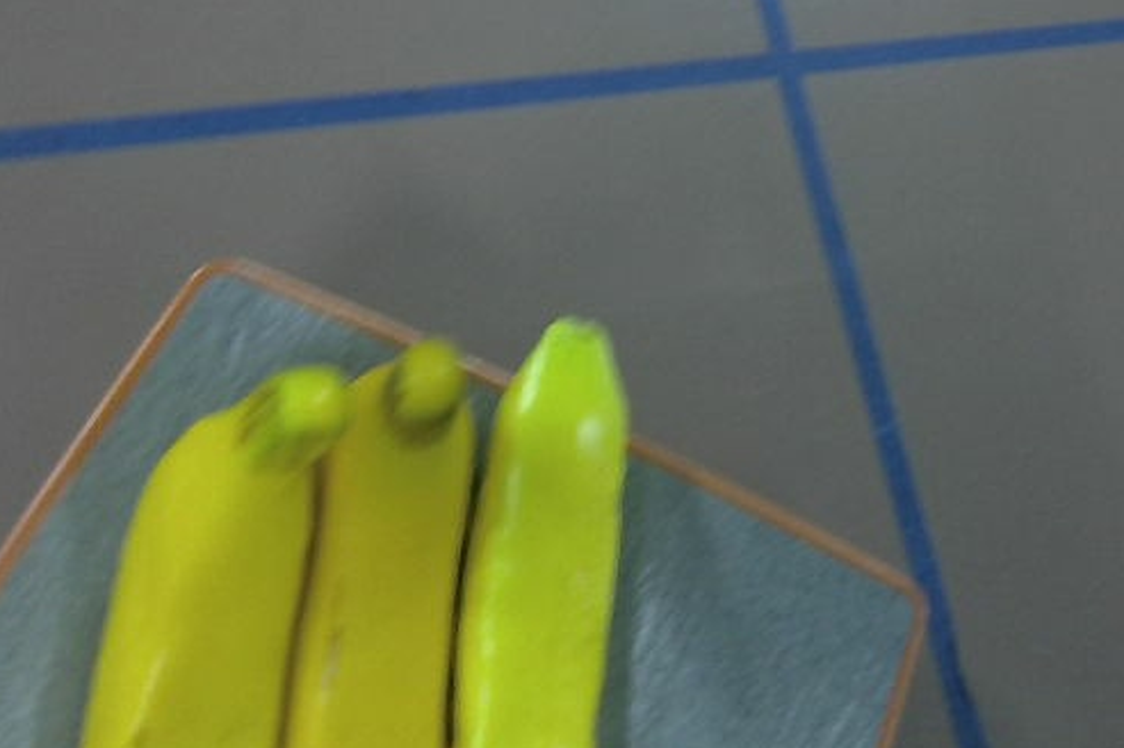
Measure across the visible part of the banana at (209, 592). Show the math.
Actual size ≈ 4.0 cm
Opposite edges: (118, 575), (298, 609)
Size in pixels = sqrt((298 - 118)^2 + (609 - 575)^2) = 183 px
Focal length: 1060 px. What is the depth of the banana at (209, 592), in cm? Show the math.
Depth = focal length * actual size / size in pixels = 1060 * 4.0 / 183 = 23.2 cm
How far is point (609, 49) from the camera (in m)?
0.379
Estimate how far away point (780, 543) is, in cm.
28.1
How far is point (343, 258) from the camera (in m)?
0.332
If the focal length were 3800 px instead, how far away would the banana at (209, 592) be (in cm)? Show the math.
Depth = focal length * actual size / size in pixels = 3800 * 4.0 / 183 = 83.1 cm
